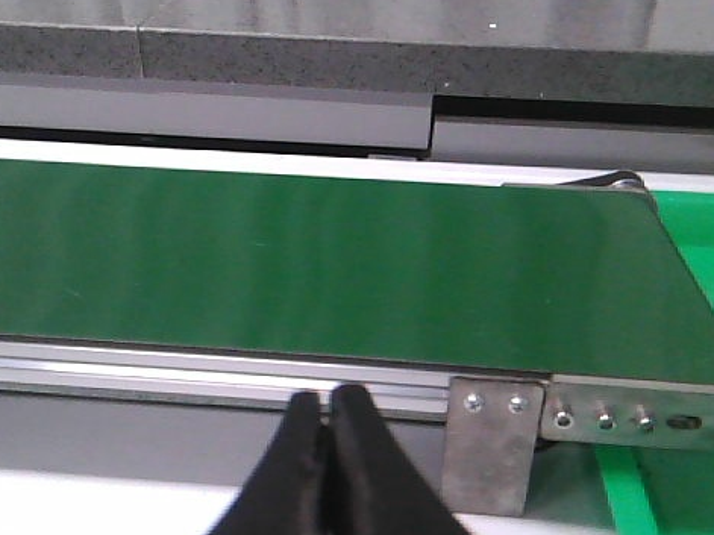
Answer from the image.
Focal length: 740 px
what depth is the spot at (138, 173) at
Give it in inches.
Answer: 15.7 in
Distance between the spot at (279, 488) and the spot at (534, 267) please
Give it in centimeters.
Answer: 27.0 cm
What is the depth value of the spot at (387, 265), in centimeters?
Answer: 33.3 cm
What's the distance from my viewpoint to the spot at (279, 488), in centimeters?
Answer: 8.4 cm
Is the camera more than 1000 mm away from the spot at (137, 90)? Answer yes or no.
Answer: no
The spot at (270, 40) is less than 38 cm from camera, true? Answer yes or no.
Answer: no
